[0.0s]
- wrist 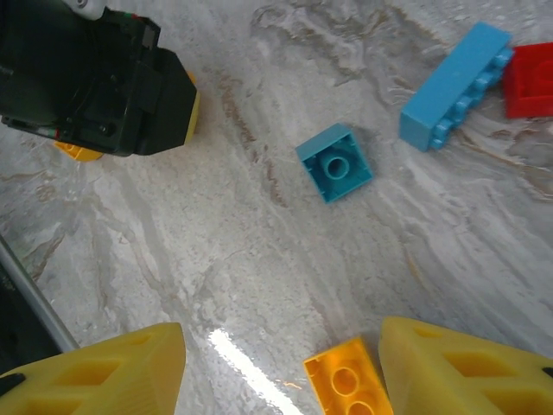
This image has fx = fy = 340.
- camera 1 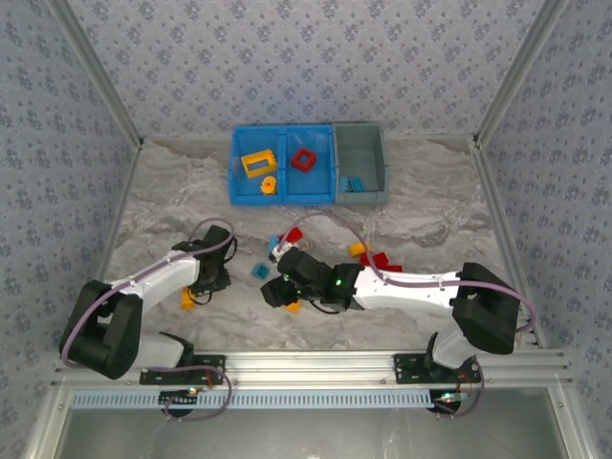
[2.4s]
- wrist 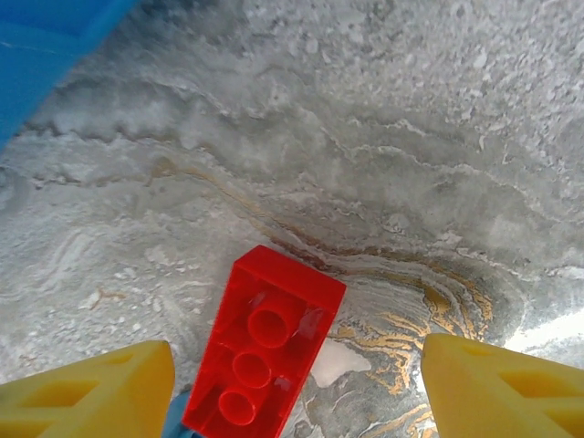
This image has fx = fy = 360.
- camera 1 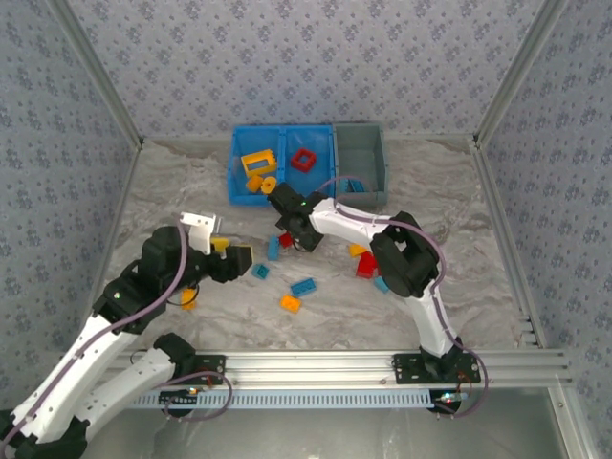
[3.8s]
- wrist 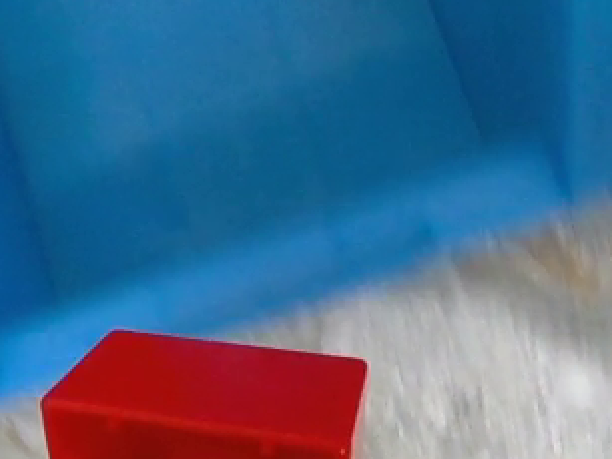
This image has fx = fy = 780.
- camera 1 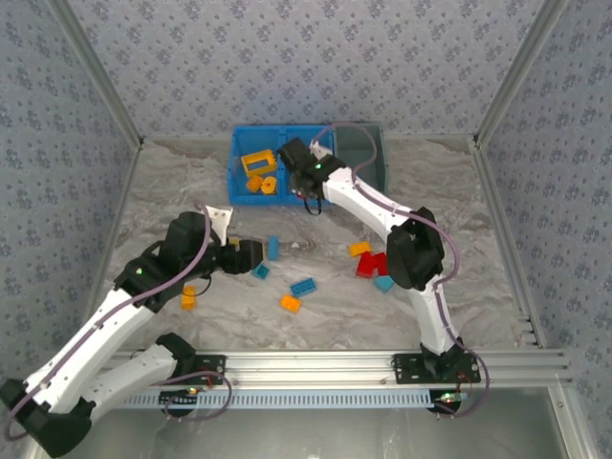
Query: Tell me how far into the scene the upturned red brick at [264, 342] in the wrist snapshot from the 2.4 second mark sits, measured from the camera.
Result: About 4.1 inches from the camera.
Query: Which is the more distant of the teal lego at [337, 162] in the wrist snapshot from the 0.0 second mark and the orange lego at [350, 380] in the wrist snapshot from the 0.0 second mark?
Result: The teal lego, it's more distant.
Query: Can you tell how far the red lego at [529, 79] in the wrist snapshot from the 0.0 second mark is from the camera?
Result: Looks like 6.7 inches.
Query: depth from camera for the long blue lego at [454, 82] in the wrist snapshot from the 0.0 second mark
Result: Roughly 6.7 inches from the viewpoint.
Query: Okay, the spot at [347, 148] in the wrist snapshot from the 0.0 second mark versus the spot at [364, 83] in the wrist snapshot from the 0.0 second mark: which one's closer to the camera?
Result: The spot at [347, 148] in the wrist snapshot from the 0.0 second mark is nearer.
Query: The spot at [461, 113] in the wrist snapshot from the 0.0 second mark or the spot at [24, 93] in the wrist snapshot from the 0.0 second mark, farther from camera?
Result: The spot at [461, 113] in the wrist snapshot from the 0.0 second mark is more distant.
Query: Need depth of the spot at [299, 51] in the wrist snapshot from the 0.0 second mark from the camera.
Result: It's 9.6 inches away.
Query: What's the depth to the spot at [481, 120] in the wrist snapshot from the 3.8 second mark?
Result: Around 8.1 inches.
